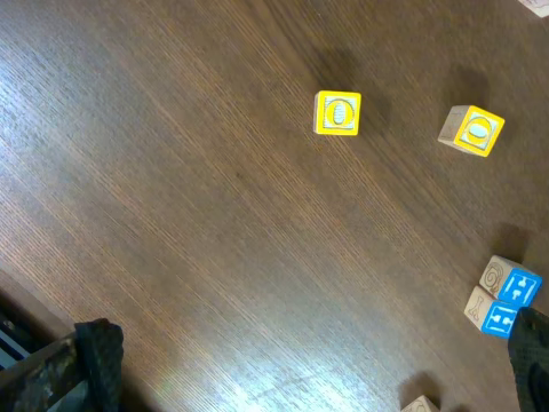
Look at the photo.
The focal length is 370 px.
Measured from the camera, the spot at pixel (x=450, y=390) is 35.0 cm away.
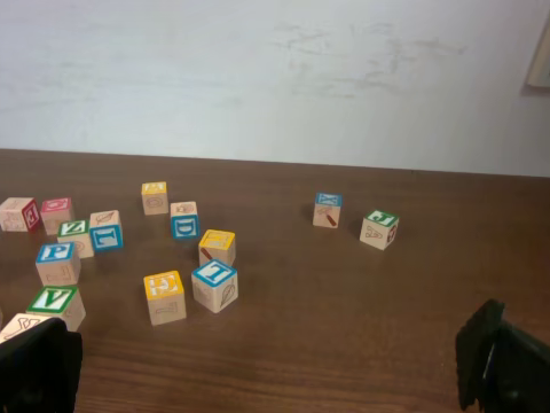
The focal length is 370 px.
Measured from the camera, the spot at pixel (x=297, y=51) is 55.2 cm away.
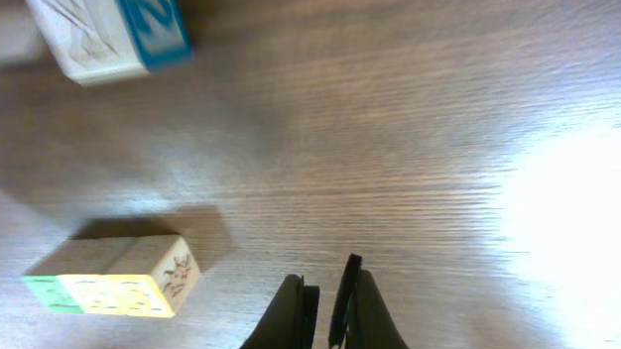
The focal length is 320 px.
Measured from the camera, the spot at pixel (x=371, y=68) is 11.4 cm away.
